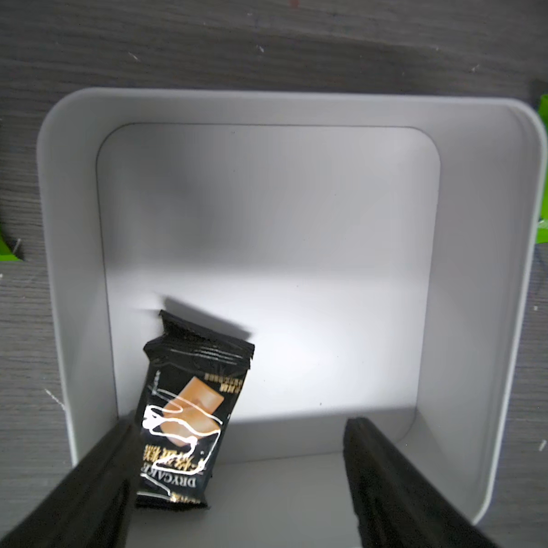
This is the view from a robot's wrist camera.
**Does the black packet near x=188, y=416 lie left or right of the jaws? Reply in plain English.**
Easy: left.

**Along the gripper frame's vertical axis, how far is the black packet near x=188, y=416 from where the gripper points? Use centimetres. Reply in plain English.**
It's 3.6 cm down in the gripper's frame.

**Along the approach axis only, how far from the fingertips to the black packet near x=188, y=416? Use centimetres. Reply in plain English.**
Something like 3.6 cm.

